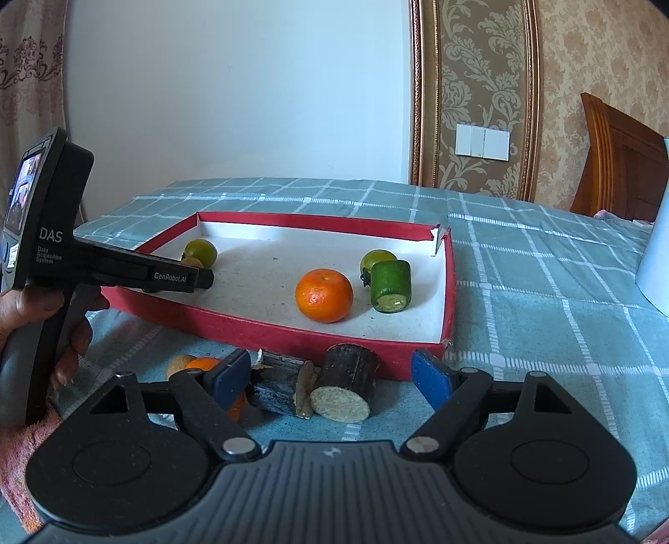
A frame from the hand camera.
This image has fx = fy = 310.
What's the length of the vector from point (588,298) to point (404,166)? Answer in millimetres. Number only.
675
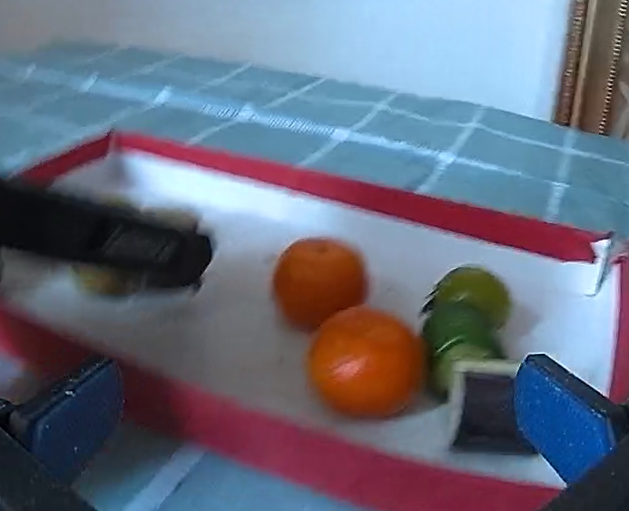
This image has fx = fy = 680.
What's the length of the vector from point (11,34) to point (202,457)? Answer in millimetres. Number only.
974
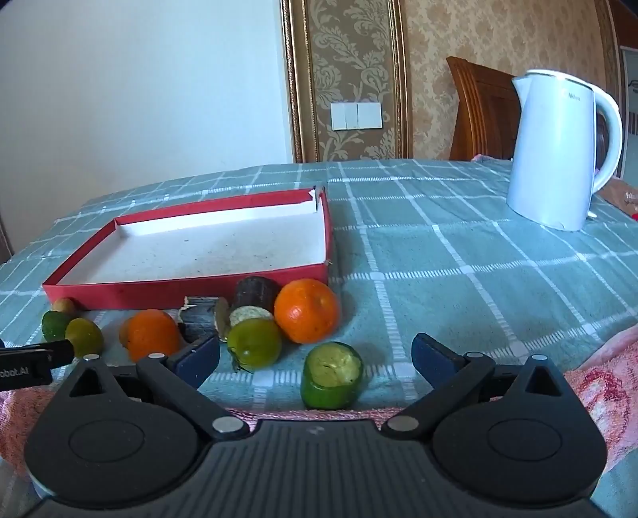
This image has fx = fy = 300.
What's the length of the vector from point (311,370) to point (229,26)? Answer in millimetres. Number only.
989
